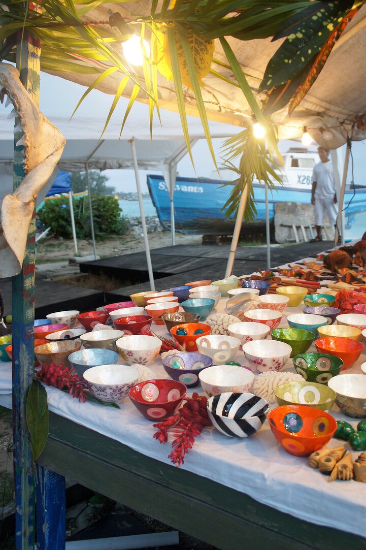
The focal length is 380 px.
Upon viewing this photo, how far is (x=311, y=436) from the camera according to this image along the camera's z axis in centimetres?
73

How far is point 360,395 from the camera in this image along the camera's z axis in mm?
870

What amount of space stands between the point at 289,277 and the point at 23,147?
1794 millimetres

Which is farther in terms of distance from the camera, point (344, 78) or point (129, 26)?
point (344, 78)

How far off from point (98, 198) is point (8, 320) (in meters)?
12.5

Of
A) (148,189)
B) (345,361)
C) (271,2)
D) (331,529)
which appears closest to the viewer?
(331,529)

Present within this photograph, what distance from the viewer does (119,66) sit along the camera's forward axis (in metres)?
0.93

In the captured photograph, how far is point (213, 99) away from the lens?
87.0 inches

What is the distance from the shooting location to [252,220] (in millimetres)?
3559

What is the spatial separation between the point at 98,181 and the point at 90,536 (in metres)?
26.0

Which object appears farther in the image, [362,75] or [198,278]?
[198,278]

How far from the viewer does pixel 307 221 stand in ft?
40.2

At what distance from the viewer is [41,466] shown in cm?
105

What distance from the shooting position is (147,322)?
1329 mm

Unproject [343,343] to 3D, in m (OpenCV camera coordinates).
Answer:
(0.45, 0.19, 1.08)

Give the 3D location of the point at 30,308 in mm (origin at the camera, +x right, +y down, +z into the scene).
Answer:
(-402, 87, 1006)

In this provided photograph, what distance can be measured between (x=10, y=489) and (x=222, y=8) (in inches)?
78.6

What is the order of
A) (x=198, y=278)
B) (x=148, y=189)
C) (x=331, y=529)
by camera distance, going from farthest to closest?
(x=148, y=189) > (x=198, y=278) > (x=331, y=529)

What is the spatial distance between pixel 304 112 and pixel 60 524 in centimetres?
277

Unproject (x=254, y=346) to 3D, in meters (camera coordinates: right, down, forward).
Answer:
(0.21, 0.21, 1.11)

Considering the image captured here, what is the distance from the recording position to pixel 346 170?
3846 mm

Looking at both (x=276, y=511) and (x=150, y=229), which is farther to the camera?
(x=150, y=229)

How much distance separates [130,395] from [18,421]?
0.37m
